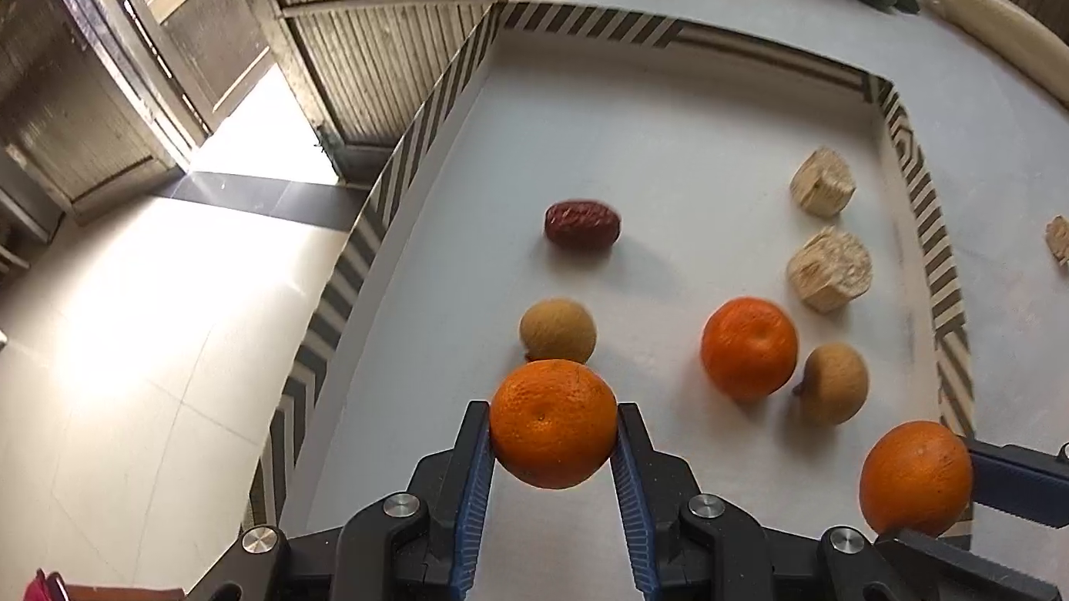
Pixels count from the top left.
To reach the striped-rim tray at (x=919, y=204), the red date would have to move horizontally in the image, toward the right.
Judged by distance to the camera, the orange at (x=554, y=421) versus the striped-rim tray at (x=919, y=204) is closer.
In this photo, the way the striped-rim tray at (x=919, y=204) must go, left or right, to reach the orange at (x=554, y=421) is left.
